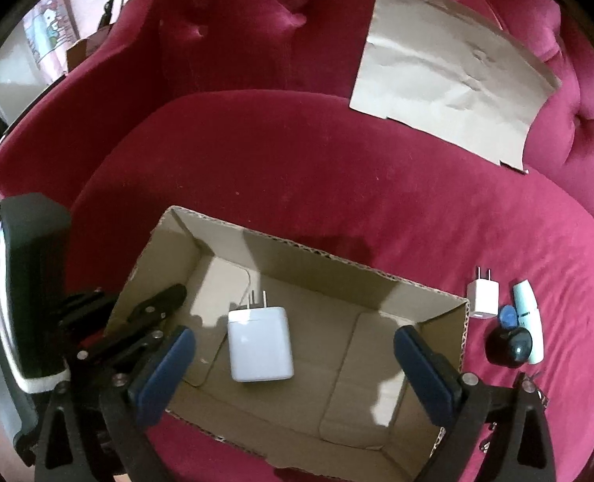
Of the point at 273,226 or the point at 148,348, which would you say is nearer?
the point at 148,348

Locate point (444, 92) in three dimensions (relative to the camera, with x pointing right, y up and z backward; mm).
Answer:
(217, 227, -260)

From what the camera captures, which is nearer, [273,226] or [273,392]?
[273,392]

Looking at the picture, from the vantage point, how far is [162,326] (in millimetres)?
175

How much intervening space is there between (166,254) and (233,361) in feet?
0.301

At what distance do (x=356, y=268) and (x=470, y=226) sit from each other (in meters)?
0.178

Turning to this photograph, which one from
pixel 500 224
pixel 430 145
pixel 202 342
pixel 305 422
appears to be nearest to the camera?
pixel 305 422

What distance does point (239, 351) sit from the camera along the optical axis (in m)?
0.146

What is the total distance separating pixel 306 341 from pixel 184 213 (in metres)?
0.128

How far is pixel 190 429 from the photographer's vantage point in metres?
0.138

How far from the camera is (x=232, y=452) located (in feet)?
0.425

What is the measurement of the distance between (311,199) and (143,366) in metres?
0.200

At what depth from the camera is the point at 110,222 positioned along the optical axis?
0.778 feet

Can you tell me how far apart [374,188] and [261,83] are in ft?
0.984

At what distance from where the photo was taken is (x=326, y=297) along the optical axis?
0.185 metres

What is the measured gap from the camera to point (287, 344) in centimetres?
14.9

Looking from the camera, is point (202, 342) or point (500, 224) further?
point (500, 224)

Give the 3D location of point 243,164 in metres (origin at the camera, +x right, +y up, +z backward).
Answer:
(-0.061, 0.088, -0.261)

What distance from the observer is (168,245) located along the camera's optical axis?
16.2 centimetres

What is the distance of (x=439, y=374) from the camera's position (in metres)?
0.064

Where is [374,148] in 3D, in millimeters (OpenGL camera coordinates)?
(92, 112, -265)

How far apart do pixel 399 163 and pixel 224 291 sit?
9.11 inches

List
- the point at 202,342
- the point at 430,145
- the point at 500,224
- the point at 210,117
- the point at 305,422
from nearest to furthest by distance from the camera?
the point at 305,422 < the point at 202,342 < the point at 500,224 < the point at 430,145 < the point at 210,117
